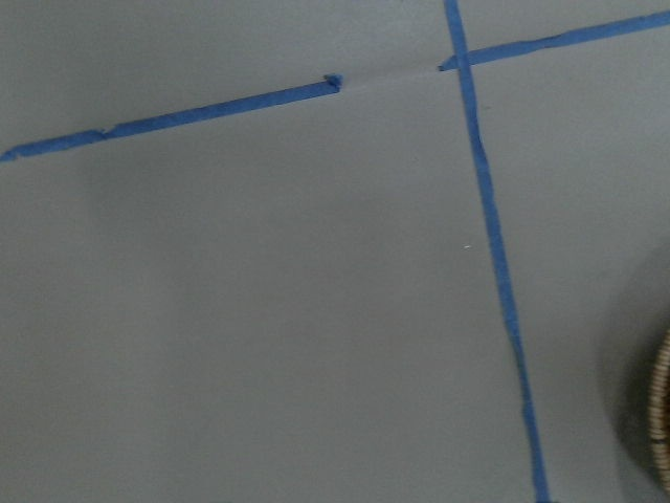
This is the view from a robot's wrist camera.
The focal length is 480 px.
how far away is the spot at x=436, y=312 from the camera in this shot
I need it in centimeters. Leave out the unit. 34.7
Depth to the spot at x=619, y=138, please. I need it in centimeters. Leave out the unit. 34.5
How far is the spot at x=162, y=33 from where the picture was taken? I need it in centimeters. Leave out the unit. 35.7
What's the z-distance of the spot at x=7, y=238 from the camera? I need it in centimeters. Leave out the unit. 35.8
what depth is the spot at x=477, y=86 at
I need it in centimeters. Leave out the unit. 34.9
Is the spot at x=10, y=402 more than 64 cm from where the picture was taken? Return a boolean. False
